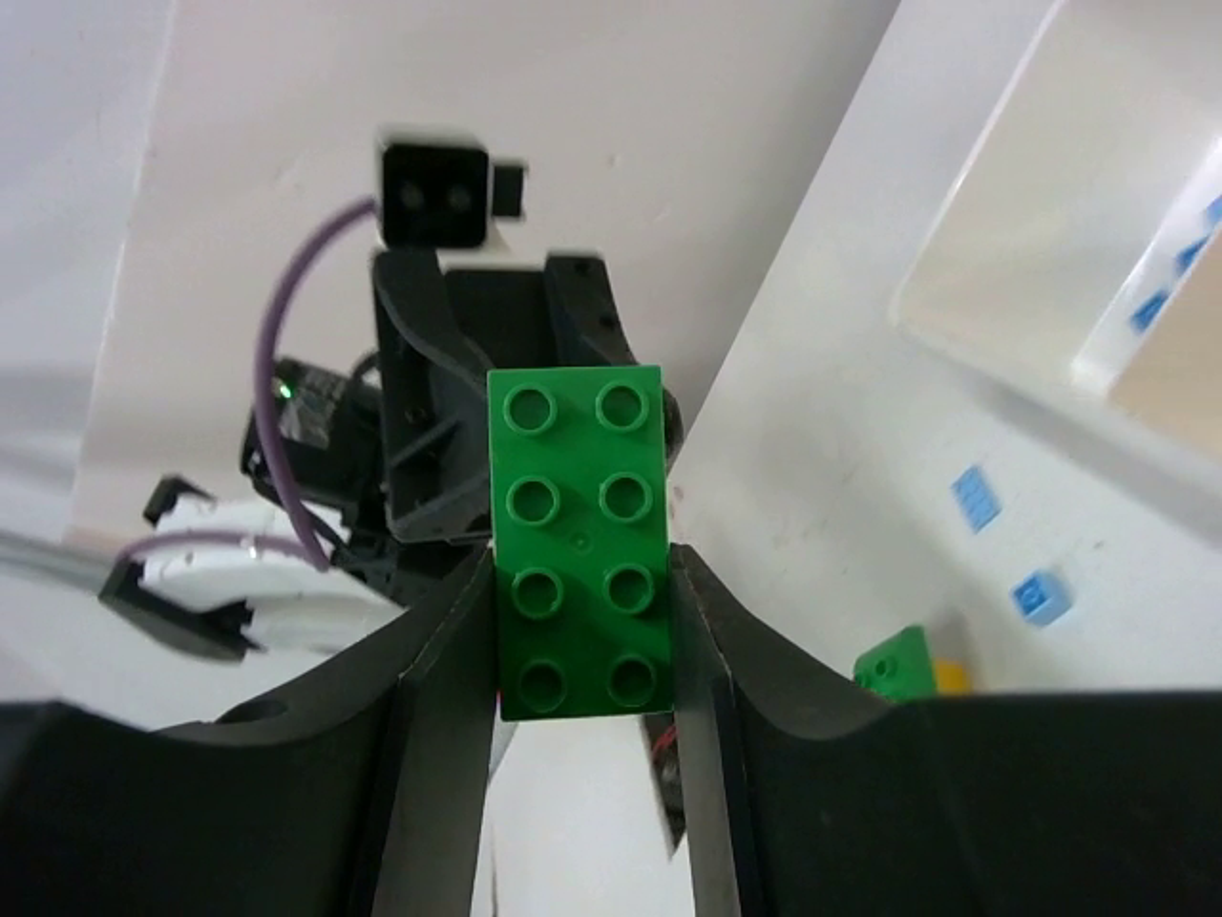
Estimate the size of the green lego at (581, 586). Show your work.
Physical size ~ 6.1 cm
Endpoints: (573, 369), (587, 715)
Size in pixels = sqrt((587 - 573)**2 + (715 - 369)**2) = 346 px
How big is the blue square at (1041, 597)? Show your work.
Physical size ~ 2.0 cm
Endpoints: (1020, 612), (1063, 584)
Size in pixels = sqrt((1063 - 1020)**2 + (612 - 584)**2) = 51 px
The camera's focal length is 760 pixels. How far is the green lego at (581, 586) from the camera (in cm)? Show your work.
Depth = focal length * physical size / size in pixels = 760 * 6.1 / 346 = 13.4 cm
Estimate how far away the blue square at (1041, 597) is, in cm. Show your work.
Depth = focal length * physical size / size in pixels = 760 * 2.0 / 51 = 29.8 cm
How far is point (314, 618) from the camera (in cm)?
51.3
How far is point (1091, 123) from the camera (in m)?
0.29
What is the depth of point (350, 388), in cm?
32.6
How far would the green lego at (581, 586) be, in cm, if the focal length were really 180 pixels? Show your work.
Depth = focal length * physical size / size in pixels = 180 * 6.1 / 346 = 3.2 cm
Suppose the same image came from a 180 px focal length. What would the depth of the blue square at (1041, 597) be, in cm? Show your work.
Depth = focal length * physical size / size in pixels = 180 * 2.0 / 51 = 7.1 cm
